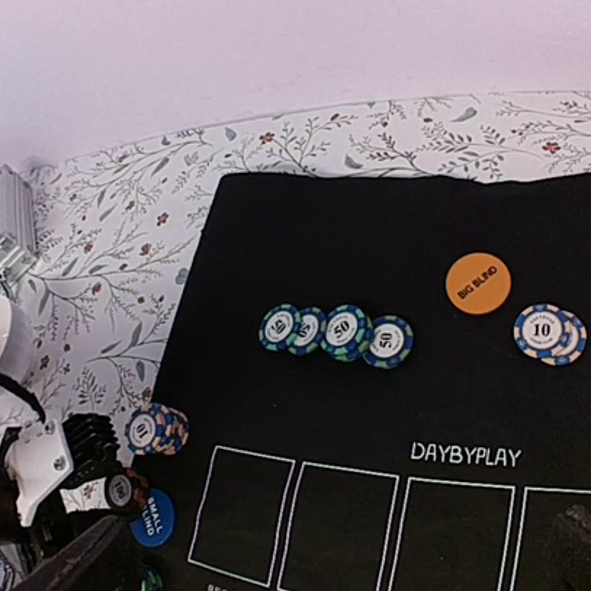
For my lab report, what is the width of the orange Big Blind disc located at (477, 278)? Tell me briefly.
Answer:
1.9 in, roughly.
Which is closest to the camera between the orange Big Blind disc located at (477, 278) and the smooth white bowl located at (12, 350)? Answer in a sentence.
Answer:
The nearer one is the orange Big Blind disc.
